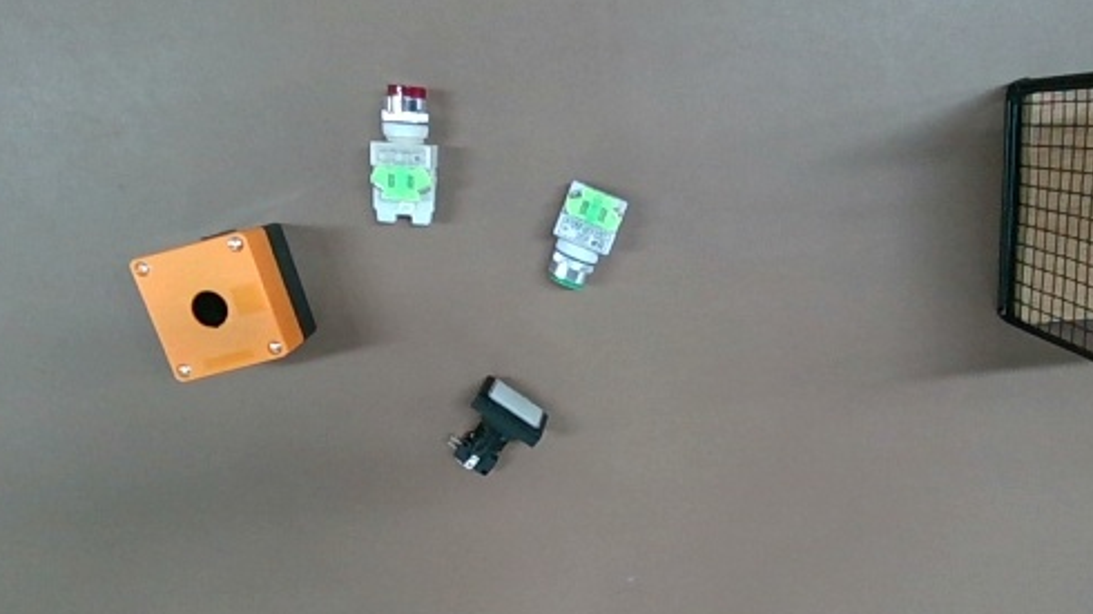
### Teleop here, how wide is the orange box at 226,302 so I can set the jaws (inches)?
3.5 in

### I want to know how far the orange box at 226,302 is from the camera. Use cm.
51.3 cm

